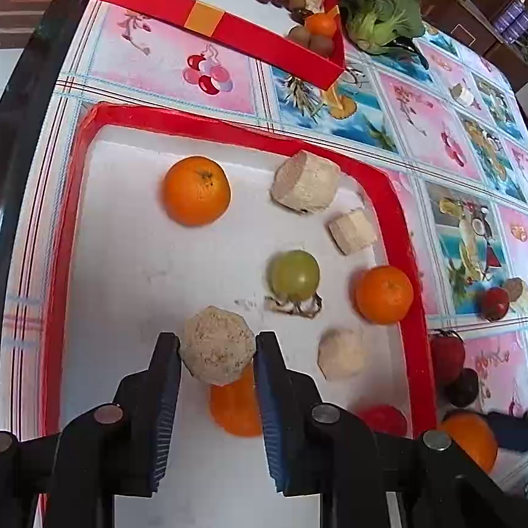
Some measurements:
Which way does the pale chunk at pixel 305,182 slide in the picture if it's pulled away from the orange at pixel 195,196, left or right?
[A] right
[B] left
Answer: A
If the picture were reflected across its vertical centre line, is the pale chunk then to the left or right of the dark fruit at pixel 463,392?
[A] left
[B] right
Answer: B
To slide the dark fruit at pixel 463,392 away from the centre of the photo, which side of it should you push on, right or left?
[A] right
[B] left
Answer: B
